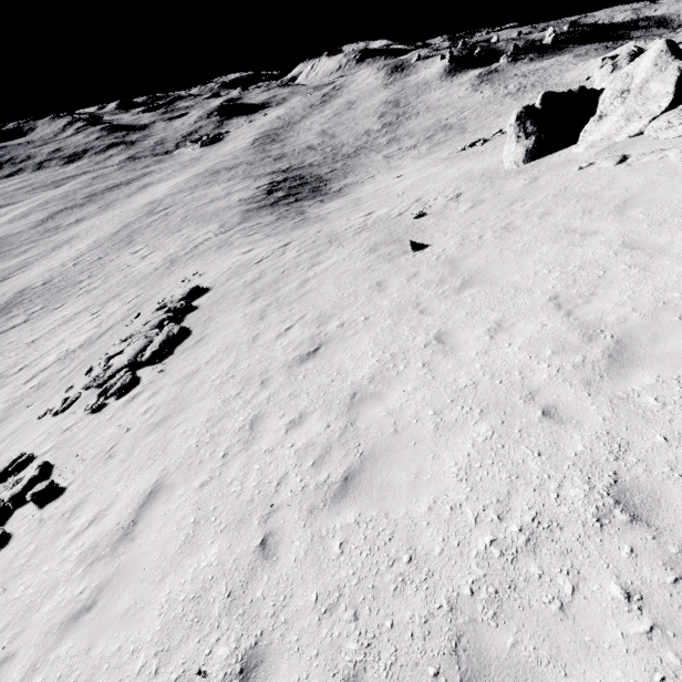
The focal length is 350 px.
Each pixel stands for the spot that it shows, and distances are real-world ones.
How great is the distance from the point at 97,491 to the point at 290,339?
5.53 metres

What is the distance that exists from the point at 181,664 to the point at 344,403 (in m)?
4.09

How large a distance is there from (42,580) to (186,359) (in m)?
6.62

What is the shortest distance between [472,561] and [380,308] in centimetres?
664

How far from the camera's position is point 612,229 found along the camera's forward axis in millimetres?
7885

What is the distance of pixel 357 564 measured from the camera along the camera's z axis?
4.11 m

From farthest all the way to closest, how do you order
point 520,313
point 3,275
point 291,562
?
point 3,275
point 520,313
point 291,562

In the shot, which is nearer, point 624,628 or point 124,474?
point 624,628

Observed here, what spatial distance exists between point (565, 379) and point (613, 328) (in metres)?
1.32

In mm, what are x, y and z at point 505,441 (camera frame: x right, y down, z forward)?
(2169, 1319, 4645)

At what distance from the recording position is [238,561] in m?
4.76

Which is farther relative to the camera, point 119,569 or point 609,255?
point 609,255

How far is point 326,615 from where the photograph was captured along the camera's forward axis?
12.5 feet

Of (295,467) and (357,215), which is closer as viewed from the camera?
(295,467)

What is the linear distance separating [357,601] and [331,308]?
7915mm

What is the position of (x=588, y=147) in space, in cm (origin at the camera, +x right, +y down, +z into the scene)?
(972, -759, 1376)

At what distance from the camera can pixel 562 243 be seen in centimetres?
838

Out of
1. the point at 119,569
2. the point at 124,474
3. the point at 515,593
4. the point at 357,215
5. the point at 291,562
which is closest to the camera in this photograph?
the point at 515,593

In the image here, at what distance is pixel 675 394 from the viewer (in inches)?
164

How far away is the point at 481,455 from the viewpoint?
4.63m

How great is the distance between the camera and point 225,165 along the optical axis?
70878 millimetres

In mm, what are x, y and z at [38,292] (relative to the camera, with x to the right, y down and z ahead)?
(-29226, -4659, 34587)

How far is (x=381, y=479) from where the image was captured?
494 cm
